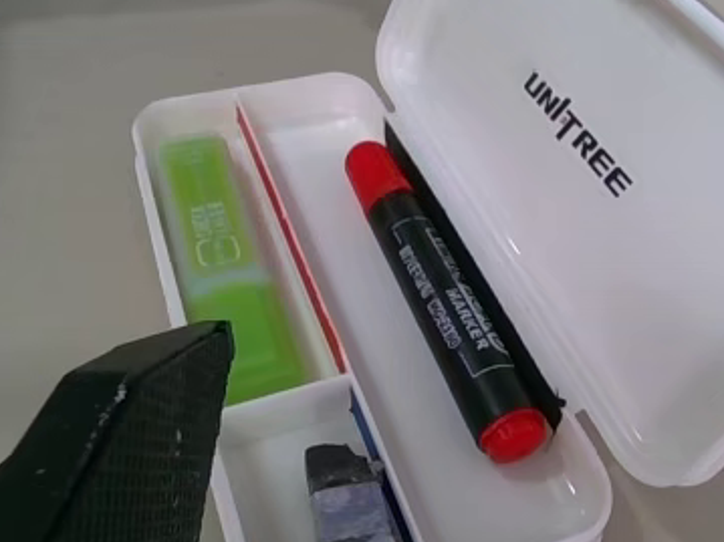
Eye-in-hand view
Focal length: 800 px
the highlighter located at <216, 244> distance to camera: 9 inches
the spot at <466, 121> distance to camera: 9 inches
the red marker located at <434, 295> distance to camera: 8 inches
the spot at <138, 438> distance to camera: 3 inches
the spot at <529, 444> distance to camera: 7 inches
the spot at <277, 146> distance to camera: 11 inches
